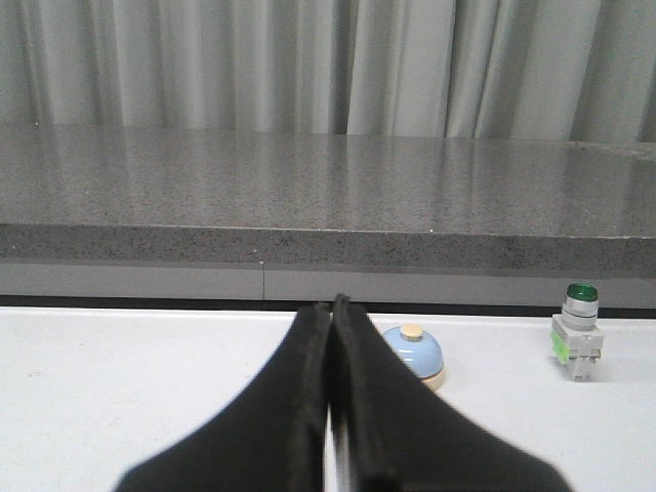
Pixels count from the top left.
Input: What's the distance from my viewpoint to the bell at (413,354)?
Output: 42.5 centimeters
Input: Does the point at (35,408) appear closer to the camera than the point at (264,60) in this picture? True or false?
Output: true
Input: How much distance separates the camera from the point at (481,418)?
Output: 39.7 centimeters
Input: Say the depth of the point at (532,132).
Output: 116.8 centimeters
Input: Along the viewing direction, how far away is the point at (529,442)?
Output: 37.3 centimeters
Input: So how far away from us is the point at (236,121) in this picture?
Output: 114.5 centimeters
Input: Looking at this photo, what's the depth of the point at (191,230)?
Output: 51.7 centimeters
